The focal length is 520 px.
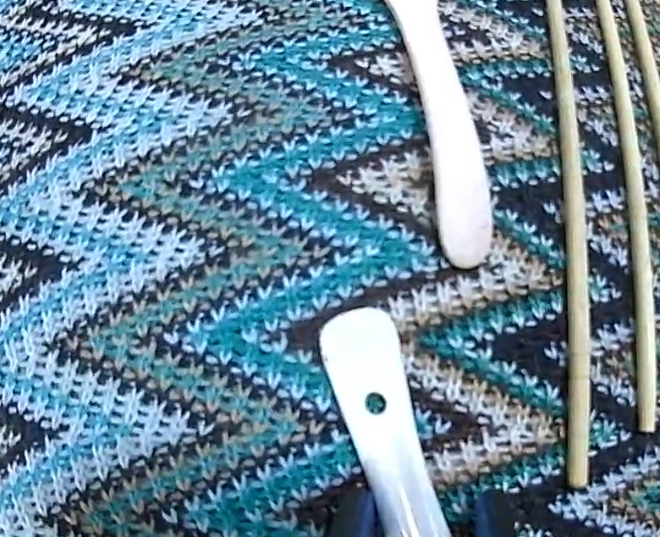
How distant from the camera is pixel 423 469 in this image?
11.5 cm

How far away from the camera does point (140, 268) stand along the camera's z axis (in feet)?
0.418

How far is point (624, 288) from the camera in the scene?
0.439ft

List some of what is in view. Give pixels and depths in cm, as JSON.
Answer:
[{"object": "pink spoon", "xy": [434, 52], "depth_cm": 14.2}, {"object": "white spoon", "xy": [409, 535], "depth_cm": 10.9}, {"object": "desk", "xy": [96, 222], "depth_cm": 13.1}]

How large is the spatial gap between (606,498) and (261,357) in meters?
0.098

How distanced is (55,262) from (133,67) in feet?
0.210

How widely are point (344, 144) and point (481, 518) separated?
10.2 cm

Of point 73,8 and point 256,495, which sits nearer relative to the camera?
point 256,495

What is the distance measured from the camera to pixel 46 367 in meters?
0.118

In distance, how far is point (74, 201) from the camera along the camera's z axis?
0.433 feet

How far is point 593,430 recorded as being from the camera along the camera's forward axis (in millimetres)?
120

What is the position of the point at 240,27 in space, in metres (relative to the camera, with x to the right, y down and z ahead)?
(-0.031, -0.078, 0.153)

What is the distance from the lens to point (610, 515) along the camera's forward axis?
11.3cm

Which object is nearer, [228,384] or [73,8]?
[228,384]

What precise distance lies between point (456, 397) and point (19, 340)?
116 mm

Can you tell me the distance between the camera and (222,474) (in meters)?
0.113

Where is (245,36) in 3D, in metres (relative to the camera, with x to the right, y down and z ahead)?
(-0.029, -0.073, 0.152)

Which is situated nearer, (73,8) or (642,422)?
(642,422)
